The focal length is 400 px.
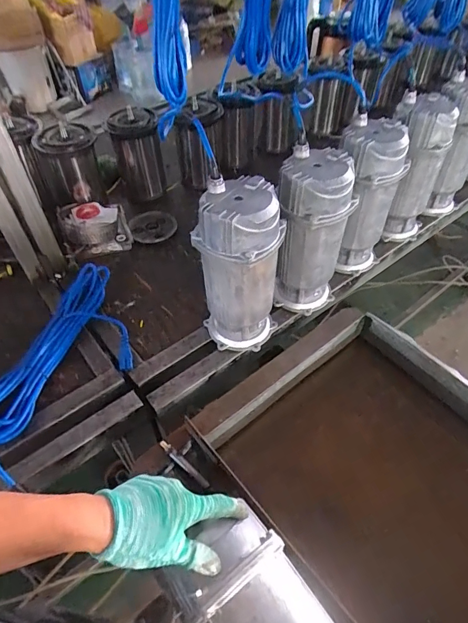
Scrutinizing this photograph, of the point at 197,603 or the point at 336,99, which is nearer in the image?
the point at 197,603

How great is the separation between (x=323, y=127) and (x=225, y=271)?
979mm

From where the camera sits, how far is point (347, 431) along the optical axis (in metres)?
0.80

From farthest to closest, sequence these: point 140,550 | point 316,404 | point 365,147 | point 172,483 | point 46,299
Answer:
point 46,299
point 316,404
point 365,147
point 172,483
point 140,550

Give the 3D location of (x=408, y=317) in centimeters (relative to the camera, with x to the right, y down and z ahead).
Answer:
(73.3, 2.3, 168.0)

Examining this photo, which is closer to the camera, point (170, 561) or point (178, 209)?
point (170, 561)

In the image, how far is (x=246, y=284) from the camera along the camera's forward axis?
2.094 ft

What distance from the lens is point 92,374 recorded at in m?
0.74

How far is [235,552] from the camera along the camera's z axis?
443 millimetres

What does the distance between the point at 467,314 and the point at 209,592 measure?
1905 mm

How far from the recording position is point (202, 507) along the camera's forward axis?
433 mm

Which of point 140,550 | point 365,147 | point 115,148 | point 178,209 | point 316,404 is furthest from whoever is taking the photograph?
point 178,209

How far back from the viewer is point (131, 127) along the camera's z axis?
1011 millimetres

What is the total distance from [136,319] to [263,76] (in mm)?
858

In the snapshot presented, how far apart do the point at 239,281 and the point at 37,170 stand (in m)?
0.74

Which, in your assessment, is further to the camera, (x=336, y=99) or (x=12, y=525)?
(x=336, y=99)

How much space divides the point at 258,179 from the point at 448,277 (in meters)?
1.55

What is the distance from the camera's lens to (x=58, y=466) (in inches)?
25.57

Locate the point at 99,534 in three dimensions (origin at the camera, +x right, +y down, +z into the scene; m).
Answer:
(-0.123, 0.205, 0.368)

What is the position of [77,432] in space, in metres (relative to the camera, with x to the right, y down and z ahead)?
(-0.259, 0.199, 0.661)

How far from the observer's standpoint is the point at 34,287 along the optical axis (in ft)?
3.18

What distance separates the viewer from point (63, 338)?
769 millimetres

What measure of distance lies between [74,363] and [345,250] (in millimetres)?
592
